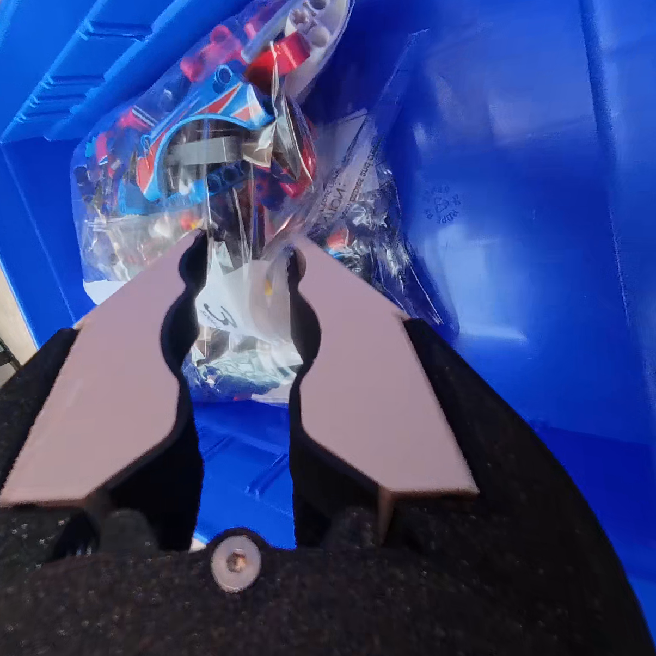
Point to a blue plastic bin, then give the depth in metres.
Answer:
(541, 109), 0.141 metres

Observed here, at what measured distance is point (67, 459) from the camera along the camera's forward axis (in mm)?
64

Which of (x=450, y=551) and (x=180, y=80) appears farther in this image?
(x=180, y=80)

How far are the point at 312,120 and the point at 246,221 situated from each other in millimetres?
56

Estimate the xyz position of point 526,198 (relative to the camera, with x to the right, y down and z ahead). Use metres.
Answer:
(0.065, -0.045, 0.156)

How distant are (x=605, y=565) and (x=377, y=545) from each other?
0.028 meters

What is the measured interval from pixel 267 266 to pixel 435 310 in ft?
0.270

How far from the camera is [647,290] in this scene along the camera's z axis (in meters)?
0.105

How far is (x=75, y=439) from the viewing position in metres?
0.067

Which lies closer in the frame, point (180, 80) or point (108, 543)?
point (108, 543)

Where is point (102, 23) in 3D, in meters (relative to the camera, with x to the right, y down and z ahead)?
(-0.080, -0.108, 0.135)

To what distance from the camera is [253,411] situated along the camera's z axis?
25.5cm

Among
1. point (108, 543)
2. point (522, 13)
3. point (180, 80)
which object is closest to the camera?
point (108, 543)

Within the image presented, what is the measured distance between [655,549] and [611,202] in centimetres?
9.8

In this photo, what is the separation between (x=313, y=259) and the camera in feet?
0.387

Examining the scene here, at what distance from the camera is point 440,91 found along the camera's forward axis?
152 millimetres

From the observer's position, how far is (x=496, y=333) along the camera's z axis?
187 millimetres

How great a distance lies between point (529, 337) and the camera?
18.0 centimetres
